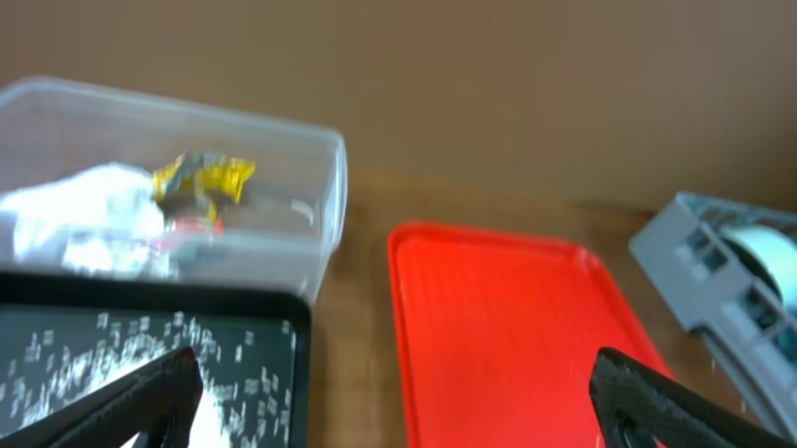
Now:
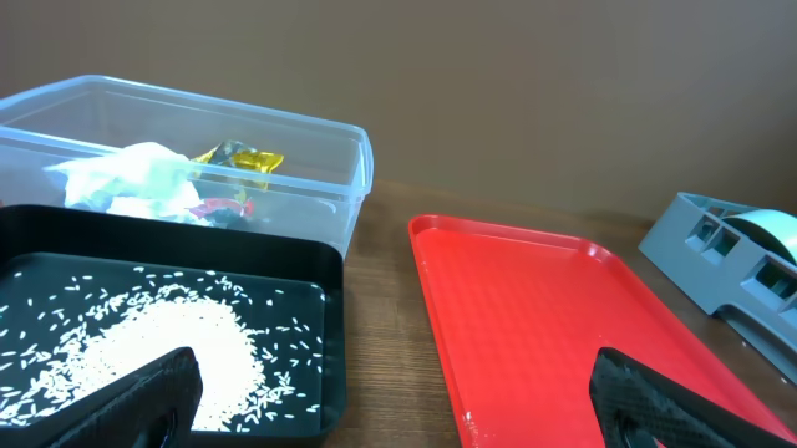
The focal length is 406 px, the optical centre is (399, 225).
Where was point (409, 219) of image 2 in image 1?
[389, 231]
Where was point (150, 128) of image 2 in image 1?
[106, 140]
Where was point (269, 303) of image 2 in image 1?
[238, 352]
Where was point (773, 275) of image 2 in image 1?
[755, 304]
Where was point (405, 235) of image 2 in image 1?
[384, 252]
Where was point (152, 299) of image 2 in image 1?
[118, 356]
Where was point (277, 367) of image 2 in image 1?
[244, 432]
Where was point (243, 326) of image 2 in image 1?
[211, 382]
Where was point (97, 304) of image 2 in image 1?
[60, 368]
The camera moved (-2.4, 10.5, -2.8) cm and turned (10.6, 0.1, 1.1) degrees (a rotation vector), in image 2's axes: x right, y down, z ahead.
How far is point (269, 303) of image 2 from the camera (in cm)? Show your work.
In image 1: (238, 352)
Lens distortion: small
Corrected for the turn = (238, 352) rotated by (-10.6, -0.1, -1.1) degrees = (227, 444)
Shift in y = 444 - 303 = 141 px
Pixels from centre = 444 - 225 = 219 px
Depth = (focal length × move down - pixels from centre × move ahead) / shift = (406 × 10.5 - 219 × (-2.8)) / 141 = (4263 - (-613.2)) / 141 = 4876.2 / 141 = 34.6 cm
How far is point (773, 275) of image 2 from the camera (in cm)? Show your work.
In image 1: (755, 304)
Lens distortion: small
Corrected for the turn = (755, 304) rotated by (-10.6, -0.1, -1.1) degrees = (775, 378)
Shift in y = 378 - 275 = 103 px
Pixels from centre = 378 - 225 = 153 px
Depth = (focal length × move down - pixels from centre × move ahead) / shift = (406 × 10.5 - 153 × (-2.8)) / 103 = (4263 - (-428.4)) / 103 = 4691.4 / 103 = 45.5 cm
